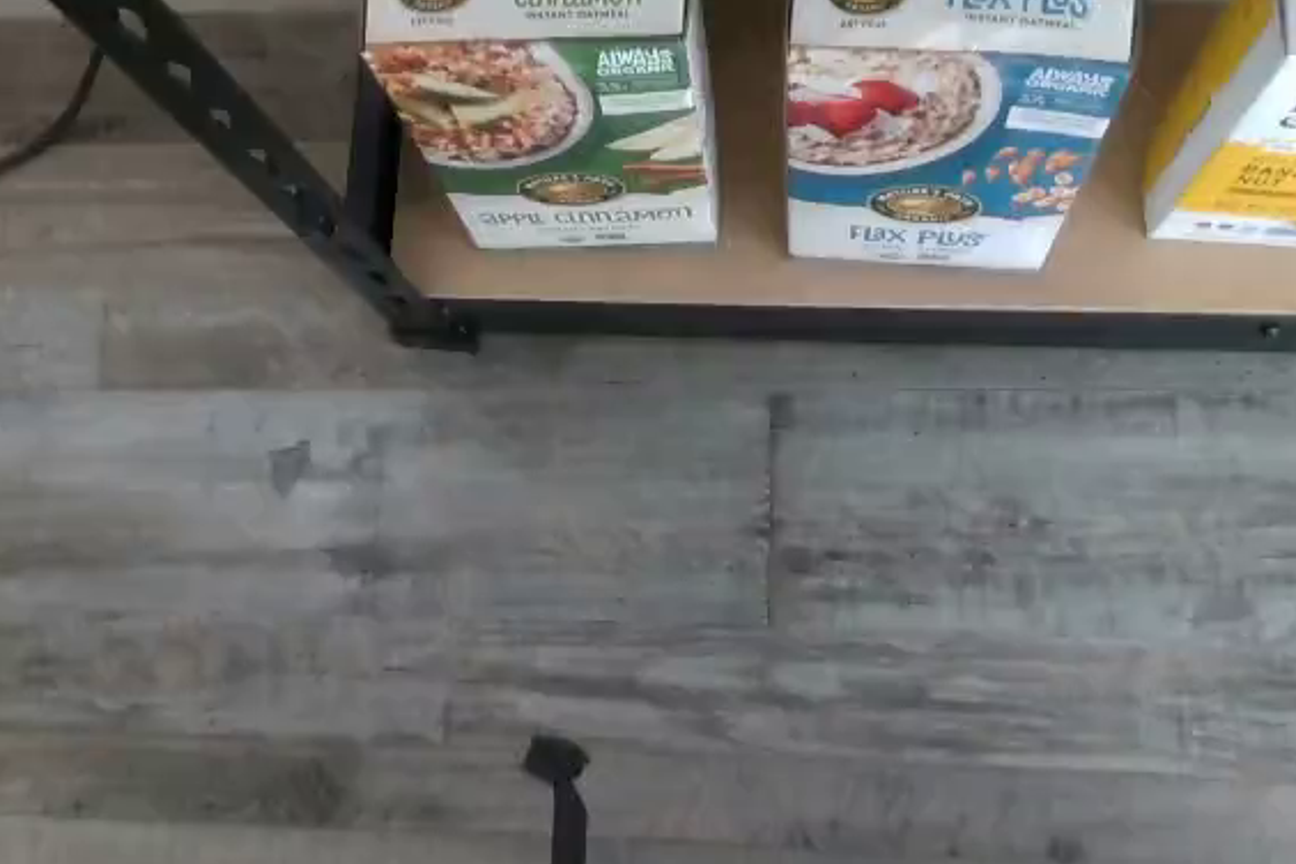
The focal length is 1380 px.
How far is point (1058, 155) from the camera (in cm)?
56.1
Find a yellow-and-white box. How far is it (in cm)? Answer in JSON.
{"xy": [1264, 90], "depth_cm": 52.2}
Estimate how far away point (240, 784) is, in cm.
77.8
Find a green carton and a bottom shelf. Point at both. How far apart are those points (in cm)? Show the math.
Green carton: pixel (538, 79), depth ≈ 53.8 cm
Bottom shelf: pixel (823, 288), depth ≈ 70.3 cm
Gap in the image plane ≈ 14.2 cm
Depth gap = 70.3 − 53.8 = 16.5 cm
Distance = √(gap in the image plane² + depth gap²) = √(14.2² + 16.5²) = 21.8 cm
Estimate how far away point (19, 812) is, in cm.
79.0
